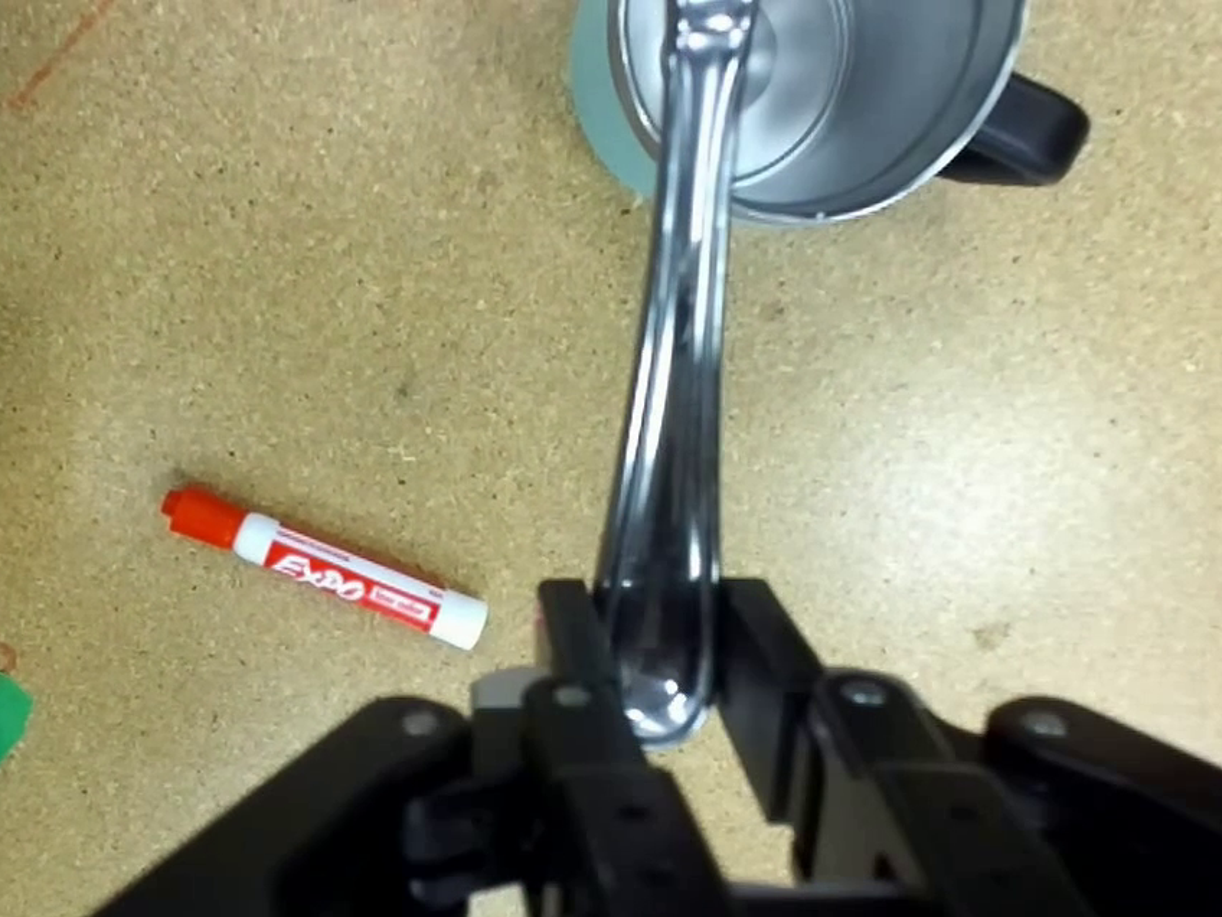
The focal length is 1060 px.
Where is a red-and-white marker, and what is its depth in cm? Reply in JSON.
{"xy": [435, 610], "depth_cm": 38.7}
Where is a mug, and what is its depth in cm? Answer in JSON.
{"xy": [891, 103], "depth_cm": 28.2}
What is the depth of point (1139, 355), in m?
0.364
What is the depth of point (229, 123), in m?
0.345
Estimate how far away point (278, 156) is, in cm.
34.7
